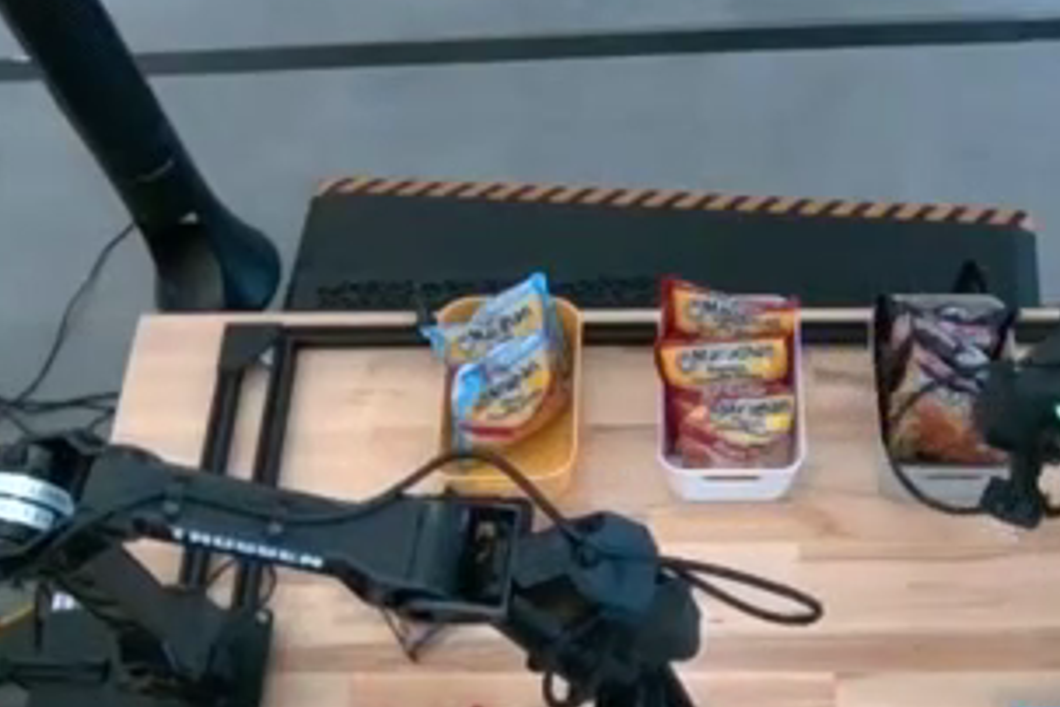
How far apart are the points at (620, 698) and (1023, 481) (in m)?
0.367
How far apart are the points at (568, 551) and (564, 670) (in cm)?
13.4
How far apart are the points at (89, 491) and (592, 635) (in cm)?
31.6
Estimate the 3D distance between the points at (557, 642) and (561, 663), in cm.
2.0
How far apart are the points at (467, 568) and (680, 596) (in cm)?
14.7
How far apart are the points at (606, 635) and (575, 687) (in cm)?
6.0
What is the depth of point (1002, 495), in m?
0.889
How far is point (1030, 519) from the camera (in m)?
0.905
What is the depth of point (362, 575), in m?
0.673
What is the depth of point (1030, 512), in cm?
90.3
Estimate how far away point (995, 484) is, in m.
0.891
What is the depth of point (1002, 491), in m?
0.889
